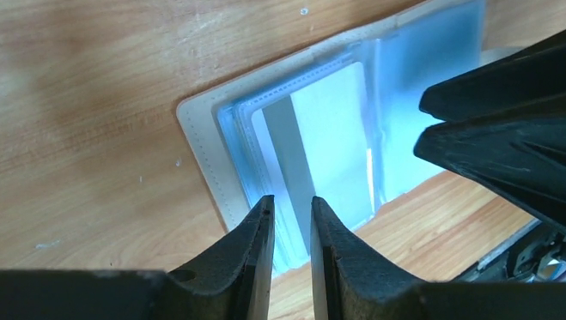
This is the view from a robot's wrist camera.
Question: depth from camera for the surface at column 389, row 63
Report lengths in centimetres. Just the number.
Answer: 17.3

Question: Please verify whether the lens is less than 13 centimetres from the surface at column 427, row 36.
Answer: No

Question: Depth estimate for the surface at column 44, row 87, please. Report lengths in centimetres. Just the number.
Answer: 11.2

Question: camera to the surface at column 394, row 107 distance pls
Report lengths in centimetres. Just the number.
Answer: 18.5

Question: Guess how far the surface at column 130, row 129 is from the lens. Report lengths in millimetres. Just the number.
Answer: 129

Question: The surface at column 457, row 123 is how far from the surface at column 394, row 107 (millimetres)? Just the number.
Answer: 46

